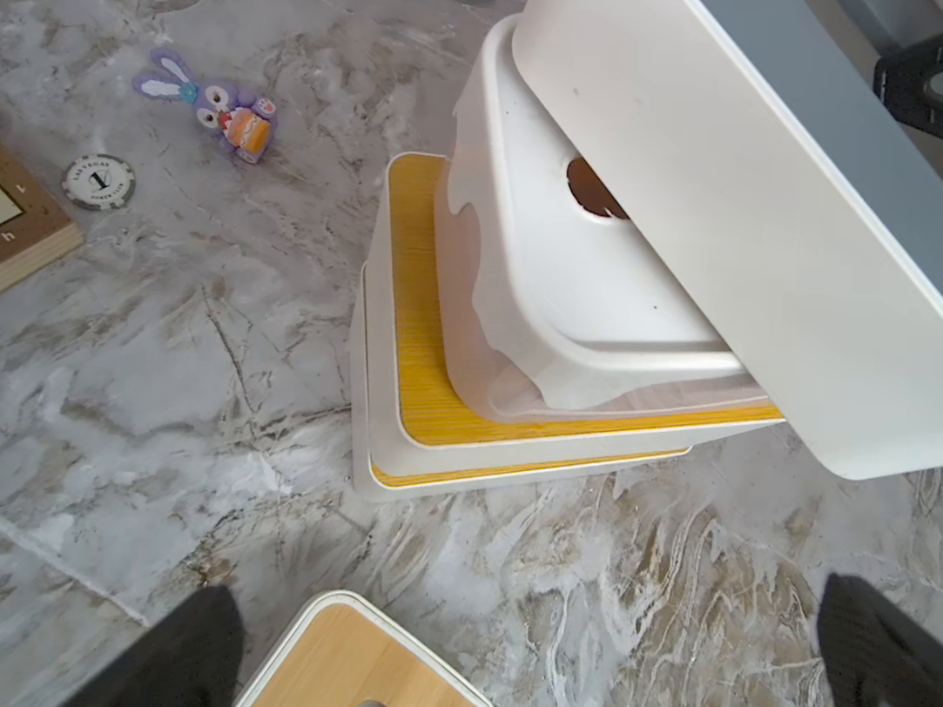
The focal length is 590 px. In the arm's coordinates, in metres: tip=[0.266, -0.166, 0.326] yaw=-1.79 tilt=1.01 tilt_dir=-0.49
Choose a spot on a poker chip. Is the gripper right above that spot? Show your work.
Poker chip: at (101, 180)
Where the gripper would land: (343, 612)
Gap right in the picture ≈ -0.186 m
Gap up in the picture ≈ 0.243 m
Picture right, in the arm's axes = (cos(yaw), sin(yaw)) = (cos(-1.79), sin(-1.79)) = (-0.217, -0.976)
Picture up, in the arm's axes = (-sin(yaw), cos(yaw)) = (0.976, -0.217)
Move = gap right × picture right + gap up × picture up = -0.186 × (-0.217, -0.976) + 0.243 × (0.976, -0.217) = (0.278, 0.129) m
New position = tip + move = (0.266, -0.166) + (0.278, 0.129) = (0.544, -0.037) m
Length of the move = √(0.278² + 0.129²) = 0.306 m
Lined up (within 0.02 m)? 0.306 ≥ 0.02, so no
